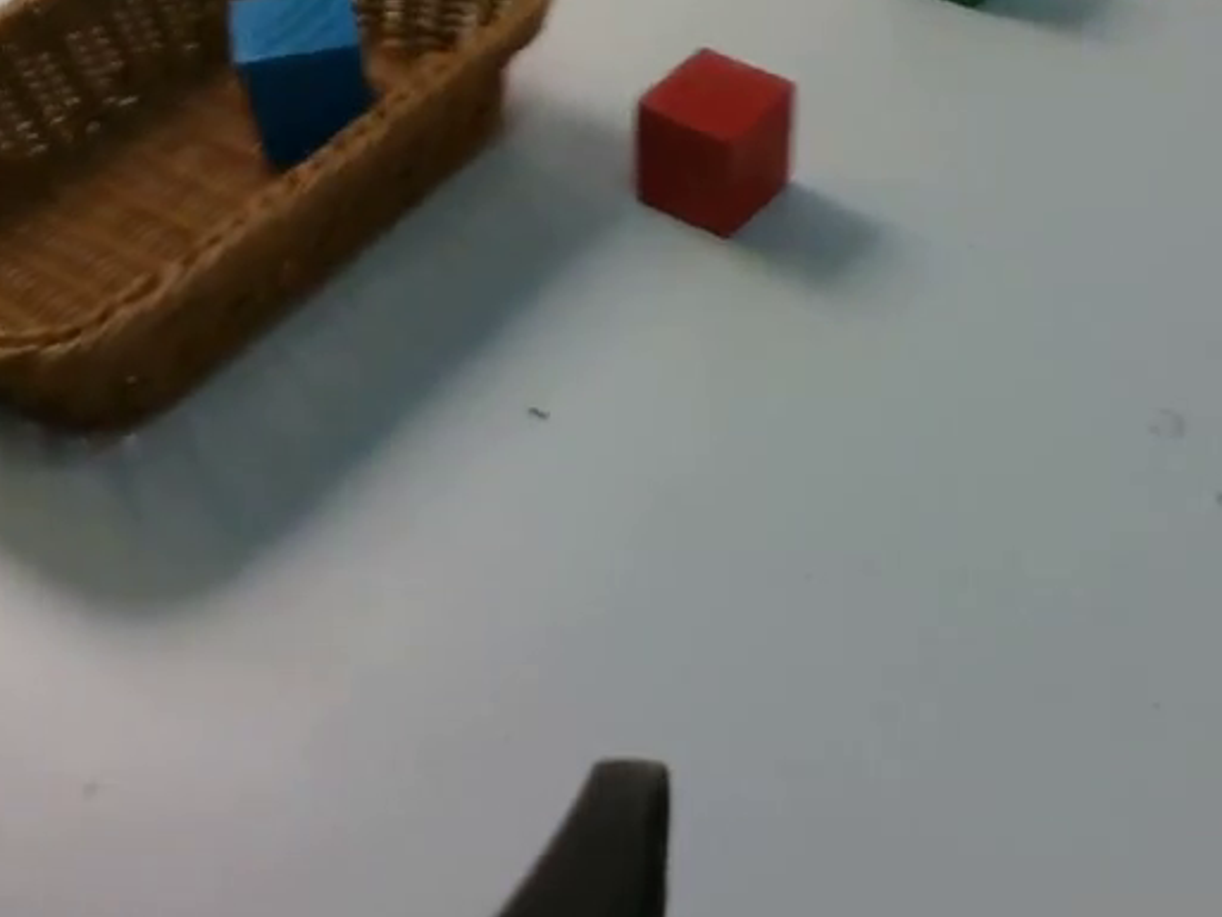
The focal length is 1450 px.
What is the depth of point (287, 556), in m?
0.501
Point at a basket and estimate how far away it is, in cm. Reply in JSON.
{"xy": [422, 91], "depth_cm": 57.7}
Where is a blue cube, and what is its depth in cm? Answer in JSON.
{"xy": [296, 65], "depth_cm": 59.7}
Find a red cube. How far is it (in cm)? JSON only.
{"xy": [718, 144], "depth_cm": 58.5}
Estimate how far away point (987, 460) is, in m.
0.528
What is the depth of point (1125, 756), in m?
0.444
